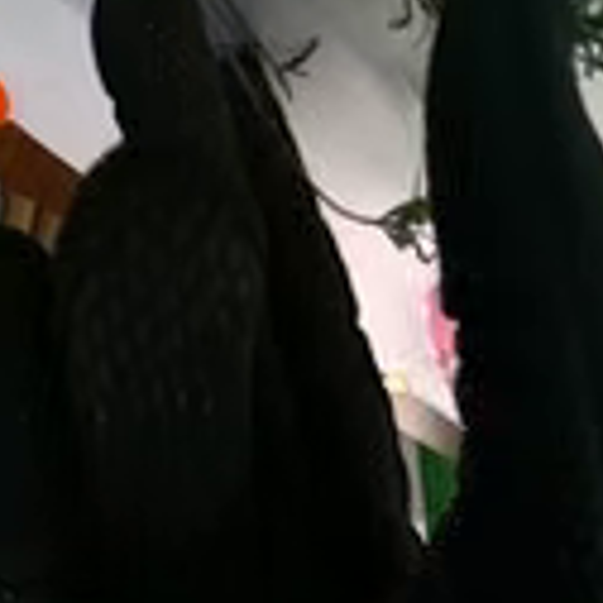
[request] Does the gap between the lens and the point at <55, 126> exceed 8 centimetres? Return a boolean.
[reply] true
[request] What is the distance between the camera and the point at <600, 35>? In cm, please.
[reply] Maybe 13.5 centimetres.
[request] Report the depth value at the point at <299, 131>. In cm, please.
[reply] The camera is 15.5 centimetres from the point at <299, 131>.
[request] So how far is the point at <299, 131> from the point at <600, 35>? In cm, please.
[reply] Best guess: 7.5 centimetres.
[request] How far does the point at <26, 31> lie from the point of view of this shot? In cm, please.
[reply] The point at <26, 31> sits about 12.7 centimetres away.
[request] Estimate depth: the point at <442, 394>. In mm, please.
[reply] Depth: 294 millimetres.
